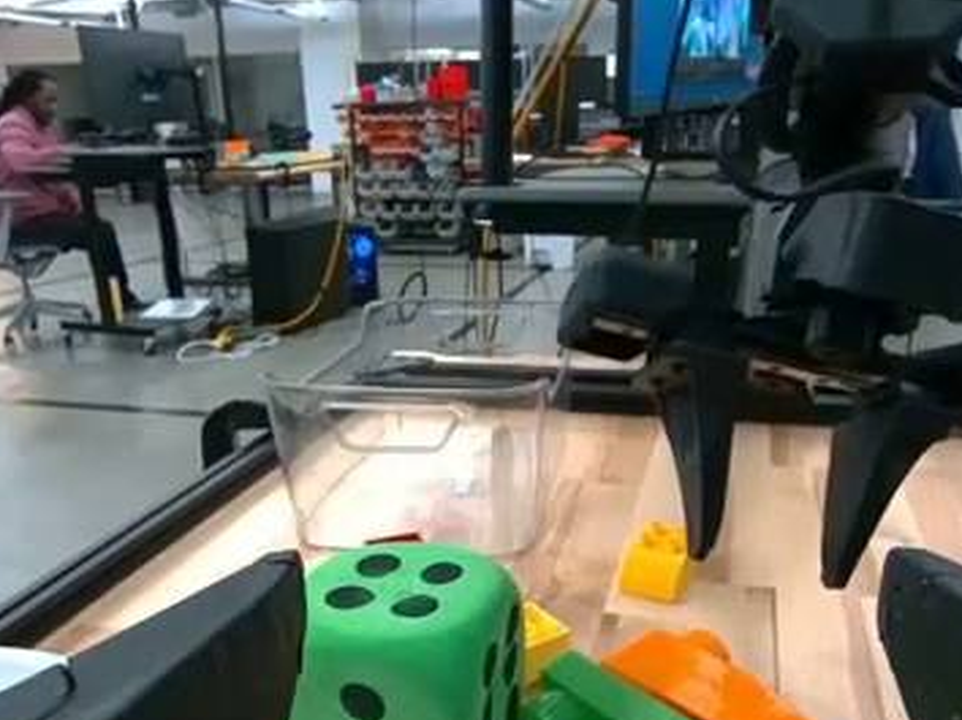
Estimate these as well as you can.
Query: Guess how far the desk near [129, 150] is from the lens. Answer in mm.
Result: Approximately 3642 millimetres.
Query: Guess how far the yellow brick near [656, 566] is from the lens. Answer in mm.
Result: Approximately 474 millimetres.
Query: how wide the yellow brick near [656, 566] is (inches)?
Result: Best guess: 1.4 inches.
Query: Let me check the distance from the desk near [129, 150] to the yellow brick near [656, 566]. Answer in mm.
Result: Roughly 3806 millimetres in a straight line.
